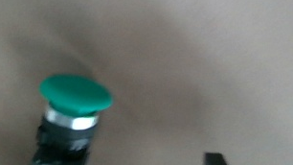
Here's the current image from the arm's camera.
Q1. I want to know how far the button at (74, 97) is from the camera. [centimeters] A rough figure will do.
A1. 20cm.

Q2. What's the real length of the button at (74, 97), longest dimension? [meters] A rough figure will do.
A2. 0.04m.

